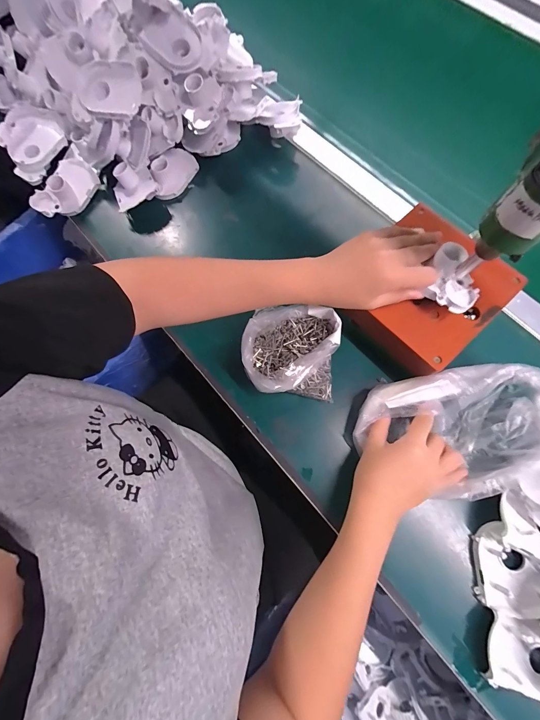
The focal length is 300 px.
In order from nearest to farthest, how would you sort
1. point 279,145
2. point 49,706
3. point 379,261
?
point 49,706 < point 379,261 < point 279,145

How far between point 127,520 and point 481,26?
1.613 metres

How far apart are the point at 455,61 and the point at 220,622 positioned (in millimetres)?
1671

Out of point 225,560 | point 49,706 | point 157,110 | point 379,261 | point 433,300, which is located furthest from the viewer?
point 157,110

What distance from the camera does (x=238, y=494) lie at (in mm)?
414

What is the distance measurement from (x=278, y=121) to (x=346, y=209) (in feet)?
0.542

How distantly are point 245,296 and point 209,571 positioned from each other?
25.4 centimetres

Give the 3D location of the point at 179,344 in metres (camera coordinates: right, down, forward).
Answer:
(-0.123, -0.020, 0.401)

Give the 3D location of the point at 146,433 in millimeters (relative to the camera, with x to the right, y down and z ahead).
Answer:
(-115, 68, 275)

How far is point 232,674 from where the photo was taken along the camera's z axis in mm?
210

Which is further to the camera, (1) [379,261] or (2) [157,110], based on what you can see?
(2) [157,110]

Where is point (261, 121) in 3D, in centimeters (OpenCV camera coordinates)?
(-1.5, -35.9, 46.5)

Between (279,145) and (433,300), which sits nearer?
(433,300)

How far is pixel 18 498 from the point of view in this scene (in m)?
0.183

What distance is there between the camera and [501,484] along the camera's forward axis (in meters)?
0.331

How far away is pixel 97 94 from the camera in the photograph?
42.5 cm

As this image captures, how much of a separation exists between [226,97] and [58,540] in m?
0.563

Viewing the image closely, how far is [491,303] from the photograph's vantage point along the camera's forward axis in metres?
0.337

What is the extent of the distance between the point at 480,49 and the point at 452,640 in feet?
5.271

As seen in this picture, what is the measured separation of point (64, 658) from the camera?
0.154m

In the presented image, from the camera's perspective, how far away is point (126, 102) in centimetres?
42.0

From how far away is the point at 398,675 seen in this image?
1.844 ft
